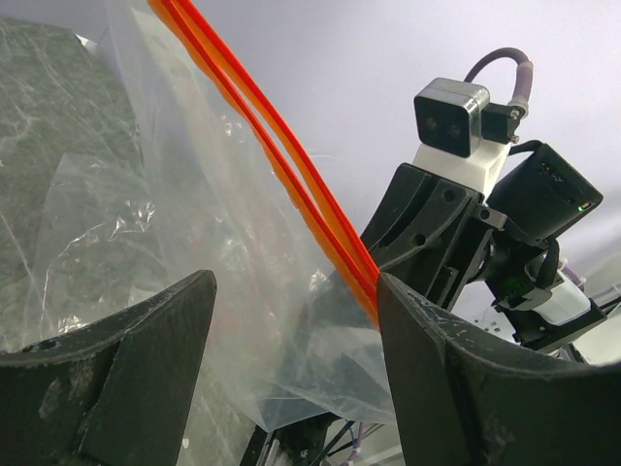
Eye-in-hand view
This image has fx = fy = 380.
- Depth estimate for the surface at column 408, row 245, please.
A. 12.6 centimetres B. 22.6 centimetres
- B.
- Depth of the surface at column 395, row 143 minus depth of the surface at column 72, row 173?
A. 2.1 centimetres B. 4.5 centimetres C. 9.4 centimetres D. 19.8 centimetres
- D.
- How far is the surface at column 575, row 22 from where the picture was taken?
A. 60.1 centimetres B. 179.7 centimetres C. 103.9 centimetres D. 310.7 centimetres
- A.
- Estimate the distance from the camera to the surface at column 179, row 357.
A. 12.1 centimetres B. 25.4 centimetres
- A.
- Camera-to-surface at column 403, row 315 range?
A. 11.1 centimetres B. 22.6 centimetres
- A.
